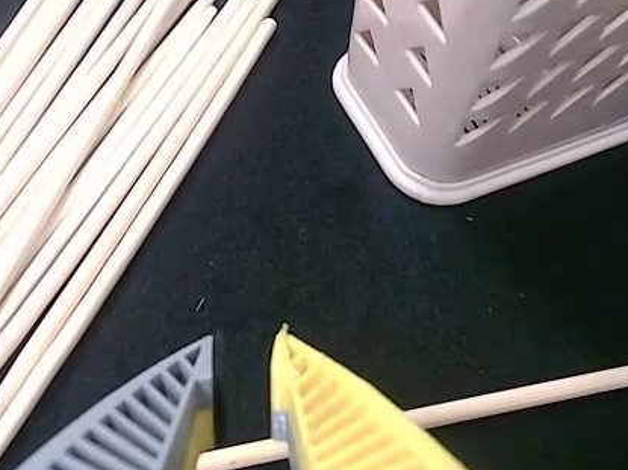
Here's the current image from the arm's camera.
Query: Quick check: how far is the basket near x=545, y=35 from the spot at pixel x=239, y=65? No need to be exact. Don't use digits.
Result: four inches
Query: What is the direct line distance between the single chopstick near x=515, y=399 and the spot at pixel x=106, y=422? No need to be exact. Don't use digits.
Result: five inches
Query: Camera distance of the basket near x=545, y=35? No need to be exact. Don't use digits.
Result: seven inches
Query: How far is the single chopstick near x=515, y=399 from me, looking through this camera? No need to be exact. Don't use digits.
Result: eight inches
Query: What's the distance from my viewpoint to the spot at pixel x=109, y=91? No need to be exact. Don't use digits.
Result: nine inches
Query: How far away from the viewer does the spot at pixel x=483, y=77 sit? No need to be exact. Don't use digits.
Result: seven inches
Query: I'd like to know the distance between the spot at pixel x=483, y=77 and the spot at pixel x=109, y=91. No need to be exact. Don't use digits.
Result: five inches
